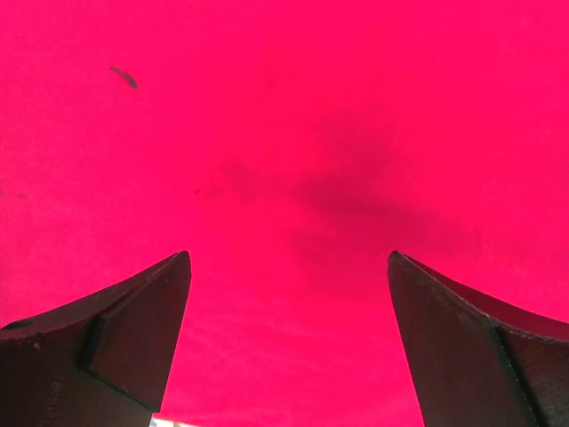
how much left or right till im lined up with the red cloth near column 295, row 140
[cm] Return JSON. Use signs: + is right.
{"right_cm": 0.3}
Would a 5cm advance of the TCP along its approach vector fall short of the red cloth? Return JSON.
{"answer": true}
